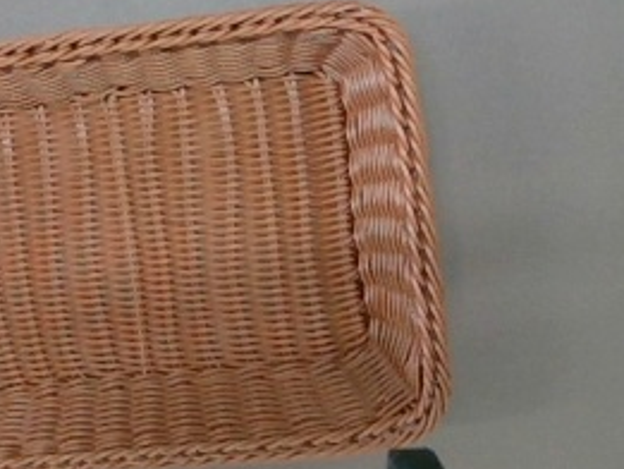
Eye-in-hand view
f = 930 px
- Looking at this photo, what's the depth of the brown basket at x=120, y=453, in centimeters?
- 50.5 centimeters from the camera.
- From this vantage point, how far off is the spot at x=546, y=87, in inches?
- I'd estimate 21.9 inches.
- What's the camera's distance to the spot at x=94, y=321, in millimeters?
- Roughly 556 millimeters.
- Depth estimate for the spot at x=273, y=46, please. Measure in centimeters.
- It's roughly 49.7 centimeters from the lens.
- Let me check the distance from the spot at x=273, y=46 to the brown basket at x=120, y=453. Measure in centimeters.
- Approximately 23.4 centimeters.
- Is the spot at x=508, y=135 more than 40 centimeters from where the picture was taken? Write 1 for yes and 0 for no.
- 1
